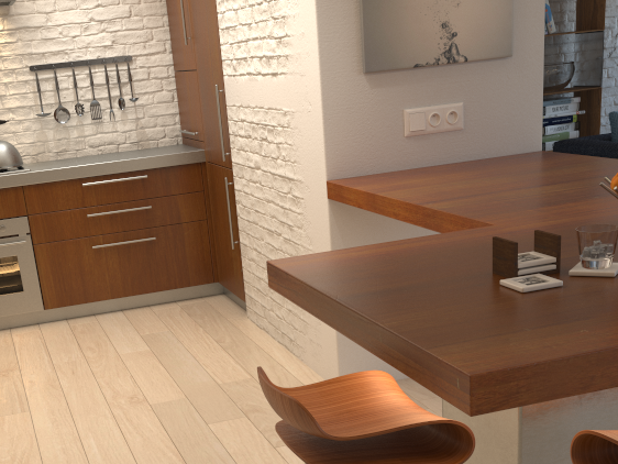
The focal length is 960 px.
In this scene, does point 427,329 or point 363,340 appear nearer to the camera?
point 427,329

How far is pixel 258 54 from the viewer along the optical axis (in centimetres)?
477

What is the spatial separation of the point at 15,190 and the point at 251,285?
1527mm

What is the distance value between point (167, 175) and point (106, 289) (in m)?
0.79

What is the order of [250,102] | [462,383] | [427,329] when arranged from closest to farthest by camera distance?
[462,383], [427,329], [250,102]

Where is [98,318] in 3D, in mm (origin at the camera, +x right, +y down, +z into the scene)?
(-1310, 521, 5952)

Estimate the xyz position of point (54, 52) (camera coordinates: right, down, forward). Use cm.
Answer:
(-160, -110, 631)

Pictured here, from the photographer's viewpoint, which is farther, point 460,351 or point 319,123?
point 319,123

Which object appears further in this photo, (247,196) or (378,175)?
(247,196)

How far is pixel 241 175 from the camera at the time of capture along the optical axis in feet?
17.6

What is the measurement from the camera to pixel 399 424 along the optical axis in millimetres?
2012

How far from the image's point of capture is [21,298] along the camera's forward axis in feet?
19.1

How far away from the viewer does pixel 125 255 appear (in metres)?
6.02

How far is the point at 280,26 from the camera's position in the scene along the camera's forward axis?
4.42 m

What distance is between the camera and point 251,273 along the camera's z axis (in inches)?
214

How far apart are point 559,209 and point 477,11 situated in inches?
57.4

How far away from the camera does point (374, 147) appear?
416 centimetres

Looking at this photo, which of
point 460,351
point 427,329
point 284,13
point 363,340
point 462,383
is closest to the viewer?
point 462,383

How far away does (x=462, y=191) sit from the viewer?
11.4 feet

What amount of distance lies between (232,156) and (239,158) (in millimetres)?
130

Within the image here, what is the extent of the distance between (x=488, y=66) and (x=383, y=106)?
486mm

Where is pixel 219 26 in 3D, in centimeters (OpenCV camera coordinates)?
(-48, -104, 537)

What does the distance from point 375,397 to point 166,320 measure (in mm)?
3664
